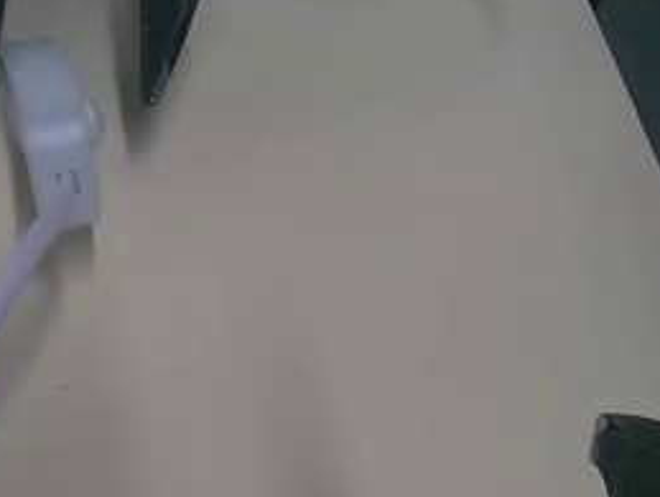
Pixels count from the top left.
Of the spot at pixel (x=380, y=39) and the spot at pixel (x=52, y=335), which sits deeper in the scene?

spot at pixel (x=380, y=39)

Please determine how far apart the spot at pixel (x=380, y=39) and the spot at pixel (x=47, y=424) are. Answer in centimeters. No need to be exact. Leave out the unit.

15

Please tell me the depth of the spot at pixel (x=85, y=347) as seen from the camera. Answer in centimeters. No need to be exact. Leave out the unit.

21

